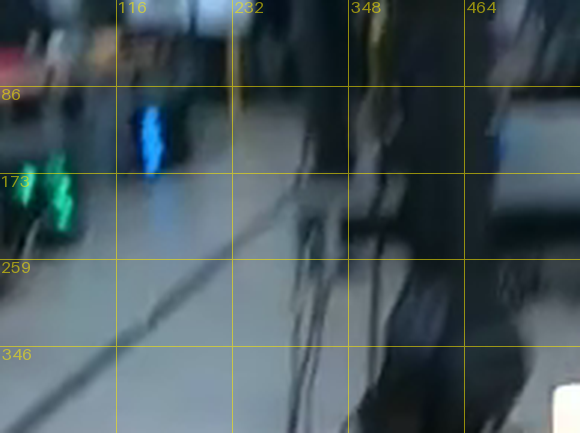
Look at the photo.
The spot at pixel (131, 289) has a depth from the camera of 445 cm.
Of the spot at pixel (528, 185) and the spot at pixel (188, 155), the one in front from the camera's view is the spot at pixel (528, 185).
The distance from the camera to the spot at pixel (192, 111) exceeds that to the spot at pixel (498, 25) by 528 cm.
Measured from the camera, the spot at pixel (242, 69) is 567 cm away.
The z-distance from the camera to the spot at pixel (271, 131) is 573 cm.
